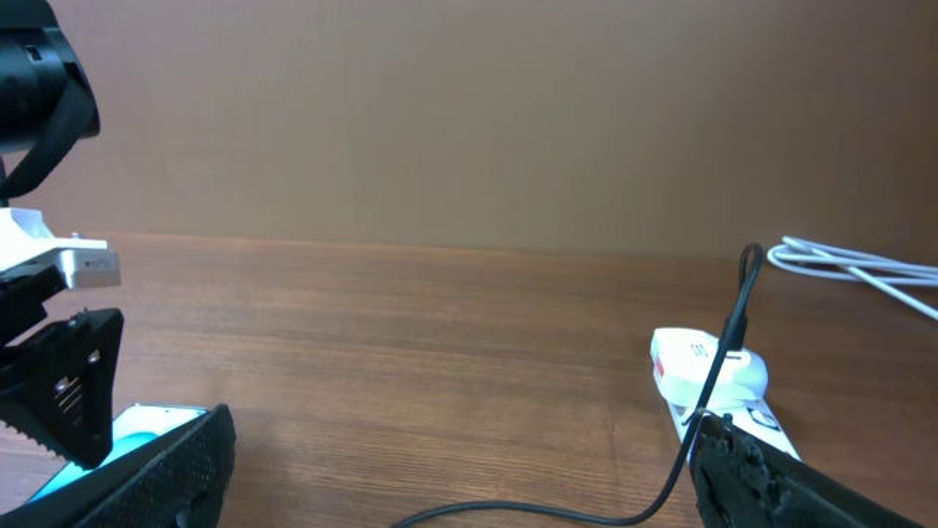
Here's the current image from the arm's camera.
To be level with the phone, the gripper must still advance 18.8 cm.
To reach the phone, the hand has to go left.
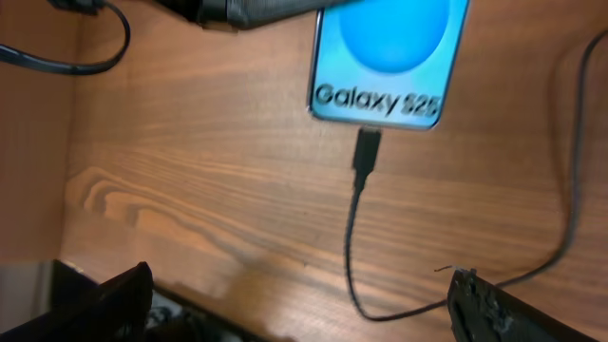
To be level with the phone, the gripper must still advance 8.2 cm.
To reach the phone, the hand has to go right.
